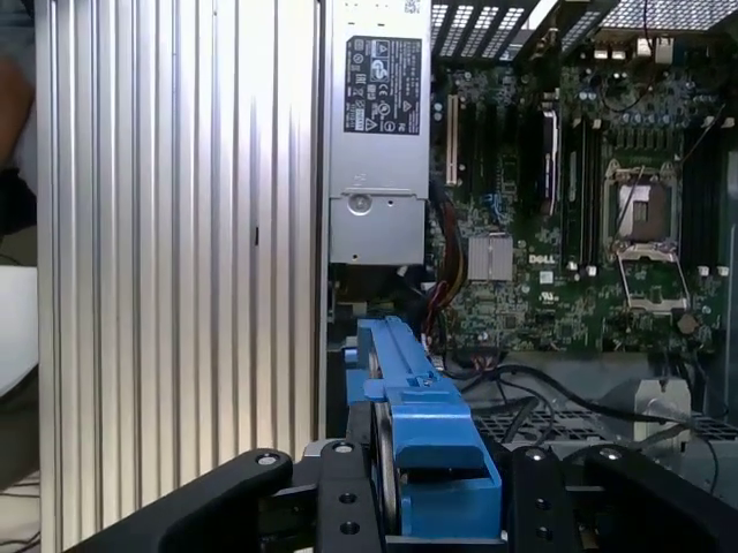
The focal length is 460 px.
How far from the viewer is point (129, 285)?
1.574 feet

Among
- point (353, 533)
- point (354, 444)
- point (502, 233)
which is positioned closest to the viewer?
point (353, 533)

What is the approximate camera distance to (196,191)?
482mm

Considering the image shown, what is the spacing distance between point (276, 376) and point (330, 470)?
0.40 meters

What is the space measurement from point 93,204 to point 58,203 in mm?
40

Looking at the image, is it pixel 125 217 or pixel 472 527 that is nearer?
pixel 472 527

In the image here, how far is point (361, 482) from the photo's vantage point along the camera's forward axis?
9.5 centimetres

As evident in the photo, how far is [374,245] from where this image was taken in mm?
310

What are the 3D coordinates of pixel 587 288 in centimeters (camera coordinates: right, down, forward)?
(22.5, 0.6, 46.6)

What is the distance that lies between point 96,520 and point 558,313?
0.54m

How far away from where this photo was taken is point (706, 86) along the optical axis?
463 millimetres

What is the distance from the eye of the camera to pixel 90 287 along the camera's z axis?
0.48m

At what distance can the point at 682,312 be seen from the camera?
18.32 inches

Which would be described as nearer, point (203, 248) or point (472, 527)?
point (472, 527)

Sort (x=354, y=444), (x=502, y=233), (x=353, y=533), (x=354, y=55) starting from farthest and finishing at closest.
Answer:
1. (x=502, y=233)
2. (x=354, y=55)
3. (x=354, y=444)
4. (x=353, y=533)

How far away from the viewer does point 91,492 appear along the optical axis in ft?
1.58

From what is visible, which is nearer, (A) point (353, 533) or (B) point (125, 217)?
(A) point (353, 533)

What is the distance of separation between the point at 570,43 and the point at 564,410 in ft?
1.15

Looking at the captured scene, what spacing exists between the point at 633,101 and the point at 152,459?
625 mm

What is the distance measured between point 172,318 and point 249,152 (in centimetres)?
19.4

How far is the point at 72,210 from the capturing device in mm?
479

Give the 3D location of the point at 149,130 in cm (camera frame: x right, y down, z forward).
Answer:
(-23.1, -16.0, 47.7)

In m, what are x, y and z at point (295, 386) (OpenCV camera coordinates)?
(-0.078, 0.111, 0.490)
